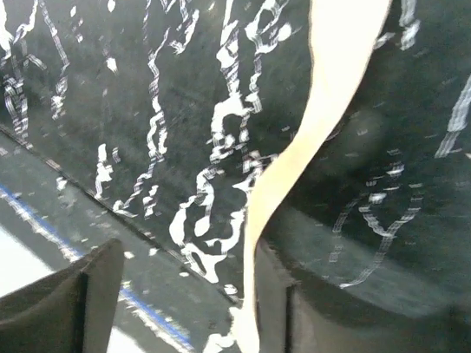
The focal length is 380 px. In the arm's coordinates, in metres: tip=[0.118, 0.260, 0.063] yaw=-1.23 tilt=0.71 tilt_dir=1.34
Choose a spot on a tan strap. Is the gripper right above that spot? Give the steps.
Tan strap: pixel (348, 14)
Going straight down, the gripper lands at: (247, 198)
Error right in the image: about 0.034 m
Error up in the image: about 0.082 m
Image right, in the arm's axes = (cos(yaw), sin(yaw)) = (cos(-1.23), sin(-1.23)) = (0.334, -0.942)
Image up, in the arm's axes = (-sin(yaw), cos(yaw)) = (0.942, 0.334)
Move = error right * image right + error up * image up = 0.034 * (0.334, -0.942) + 0.082 * (0.942, 0.334) = (0.089, -0.005) m
Goal = tip + move = (0.118, 0.260) + (0.089, -0.005) = (0.207, 0.255) m
Distance to move = sqrt(0.089^2 + (-0.005)^2) = 0.089 m
Lined up (within 0.02 m)? 0.089 >= 0.02, so no
